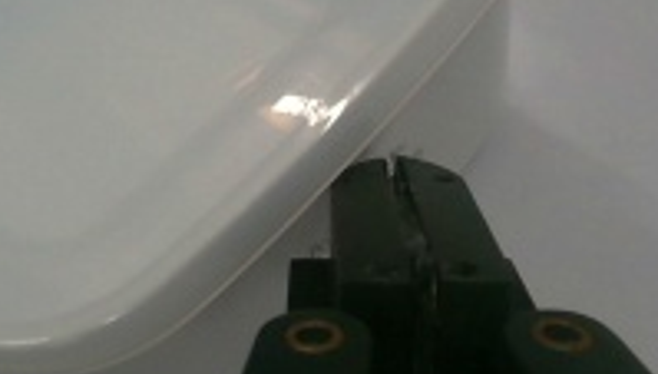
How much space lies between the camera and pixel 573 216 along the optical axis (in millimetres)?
145

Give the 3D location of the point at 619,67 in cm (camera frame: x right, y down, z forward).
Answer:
(6.4, -2.6, 15.7)

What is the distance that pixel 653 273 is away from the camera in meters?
0.137

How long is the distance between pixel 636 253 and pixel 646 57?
45 mm

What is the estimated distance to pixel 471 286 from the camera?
7.5 centimetres

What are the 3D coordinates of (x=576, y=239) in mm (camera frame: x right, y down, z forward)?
(49, 11, 143)

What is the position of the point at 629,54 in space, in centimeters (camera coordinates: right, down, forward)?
(6.6, -2.9, 15.7)

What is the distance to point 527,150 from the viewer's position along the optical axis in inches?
6.04

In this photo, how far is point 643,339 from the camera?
5.23 inches

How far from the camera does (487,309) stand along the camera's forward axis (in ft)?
0.249

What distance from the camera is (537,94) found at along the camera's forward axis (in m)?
0.159

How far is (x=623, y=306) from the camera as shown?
136 millimetres

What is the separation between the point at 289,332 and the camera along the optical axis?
0.070m

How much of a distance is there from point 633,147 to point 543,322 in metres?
0.089
